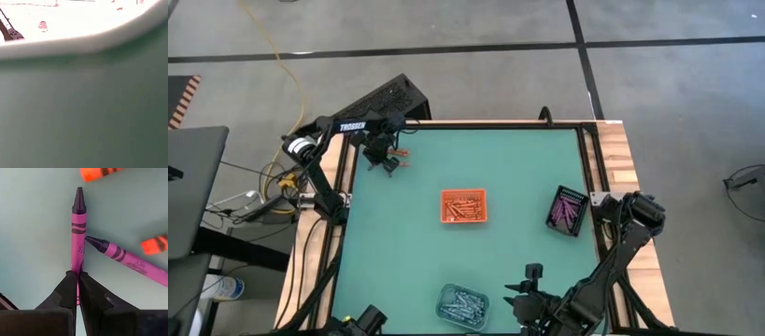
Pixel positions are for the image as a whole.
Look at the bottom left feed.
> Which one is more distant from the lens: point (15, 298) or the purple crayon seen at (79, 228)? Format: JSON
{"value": "point (15, 298)"}
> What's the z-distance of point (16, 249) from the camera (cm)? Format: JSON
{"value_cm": 10.6}
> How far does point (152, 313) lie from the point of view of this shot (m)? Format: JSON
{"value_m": 0.037}
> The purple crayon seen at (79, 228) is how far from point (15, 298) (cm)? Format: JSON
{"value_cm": 10.2}
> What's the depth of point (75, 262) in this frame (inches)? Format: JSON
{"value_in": 3.8}
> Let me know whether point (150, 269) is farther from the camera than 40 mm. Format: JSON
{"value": true}
